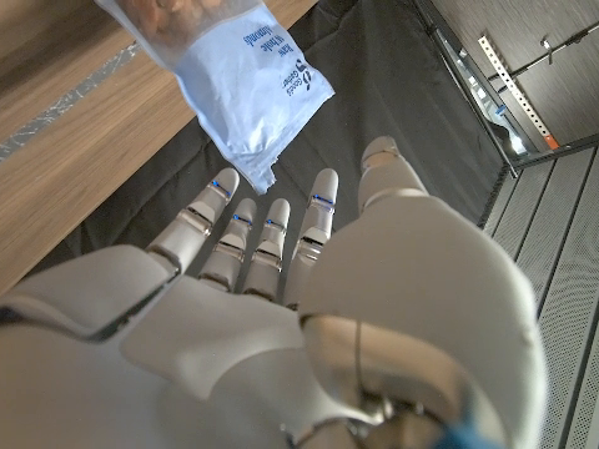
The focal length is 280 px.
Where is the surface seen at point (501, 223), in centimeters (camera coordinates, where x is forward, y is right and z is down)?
(206.6, 141.8, 0.0)

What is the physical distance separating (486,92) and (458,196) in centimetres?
158.6

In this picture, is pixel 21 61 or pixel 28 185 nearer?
pixel 21 61

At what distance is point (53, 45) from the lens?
20.2cm

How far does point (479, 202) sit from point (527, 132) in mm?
1612

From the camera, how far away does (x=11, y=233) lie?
12.16 inches

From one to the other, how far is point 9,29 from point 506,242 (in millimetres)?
2344

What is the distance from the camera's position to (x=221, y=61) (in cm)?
18.9

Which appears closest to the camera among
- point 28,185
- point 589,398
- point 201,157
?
point 28,185

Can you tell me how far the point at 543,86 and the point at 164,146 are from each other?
2.384 metres

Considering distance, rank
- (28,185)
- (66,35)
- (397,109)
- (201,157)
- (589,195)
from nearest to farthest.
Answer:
(66,35), (28,185), (201,157), (397,109), (589,195)

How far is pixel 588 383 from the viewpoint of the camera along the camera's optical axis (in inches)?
45.48

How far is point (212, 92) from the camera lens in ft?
0.611

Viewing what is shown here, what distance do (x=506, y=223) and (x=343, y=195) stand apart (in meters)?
1.860

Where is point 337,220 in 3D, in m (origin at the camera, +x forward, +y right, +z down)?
(0.704, 0.093, -0.009)

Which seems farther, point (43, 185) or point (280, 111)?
point (43, 185)

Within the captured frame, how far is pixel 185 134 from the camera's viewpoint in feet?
1.784

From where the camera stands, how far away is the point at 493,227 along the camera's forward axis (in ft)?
6.865

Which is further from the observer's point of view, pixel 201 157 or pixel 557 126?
pixel 557 126

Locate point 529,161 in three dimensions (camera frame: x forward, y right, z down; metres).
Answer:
(2.249, 1.741, -0.438)

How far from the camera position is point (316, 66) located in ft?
2.407

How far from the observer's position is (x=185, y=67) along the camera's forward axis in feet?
0.593

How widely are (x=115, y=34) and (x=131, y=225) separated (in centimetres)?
31.8
